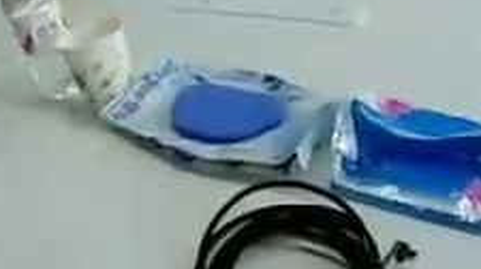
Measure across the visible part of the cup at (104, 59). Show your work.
Physical size ≈ 6.0 cm
Endpoints: (72, 75), (128, 48)
Apparent size = √((128 − 72)² + (75 − 48)²) = 62 px
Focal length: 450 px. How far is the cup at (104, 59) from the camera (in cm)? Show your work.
Depth = focal length × physical size ÷ apparent size = 450 × 6.0 ÷ 62 = 43.5 cm
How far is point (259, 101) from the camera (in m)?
0.390
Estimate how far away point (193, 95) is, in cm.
41.8
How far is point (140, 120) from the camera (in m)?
0.413
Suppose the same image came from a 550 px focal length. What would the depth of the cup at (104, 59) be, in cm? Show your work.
Depth = focal length × physical size ÷ apparent size = 550 × 6.0 ÷ 62 = 53.2 cm
